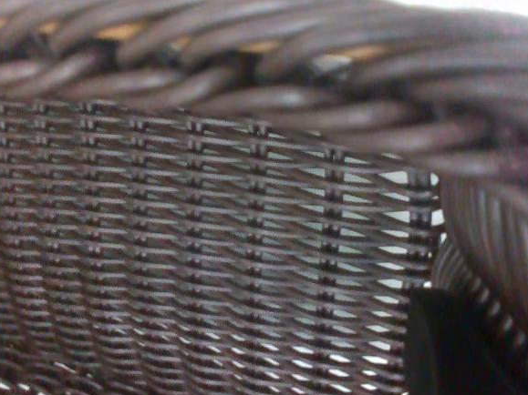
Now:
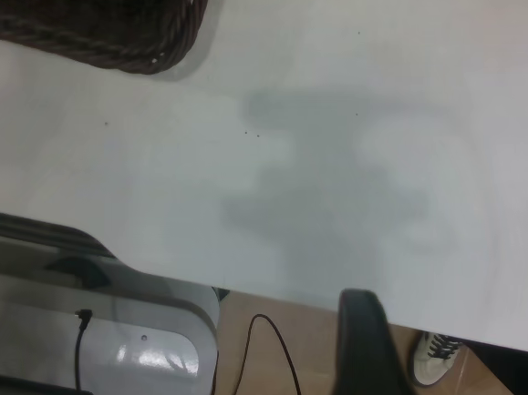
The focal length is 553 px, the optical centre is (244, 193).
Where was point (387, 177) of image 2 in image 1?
out of view
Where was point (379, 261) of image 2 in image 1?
out of view
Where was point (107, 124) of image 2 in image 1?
out of view
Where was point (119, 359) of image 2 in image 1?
out of view
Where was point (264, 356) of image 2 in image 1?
out of view
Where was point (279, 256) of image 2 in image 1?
out of view
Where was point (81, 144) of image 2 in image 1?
out of view
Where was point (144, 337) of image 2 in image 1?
out of view
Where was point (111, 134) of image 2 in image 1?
out of view
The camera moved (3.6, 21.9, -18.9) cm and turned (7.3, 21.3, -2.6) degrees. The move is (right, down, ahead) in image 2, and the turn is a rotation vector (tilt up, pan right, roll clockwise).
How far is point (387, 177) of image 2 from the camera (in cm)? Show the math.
Same point in image 1: out of view, so can't triangulate
Depth ~ 44.3 cm
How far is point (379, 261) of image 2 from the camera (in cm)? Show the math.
Same point in image 1: out of view, so can't triangulate
Depth ~ 45.2 cm
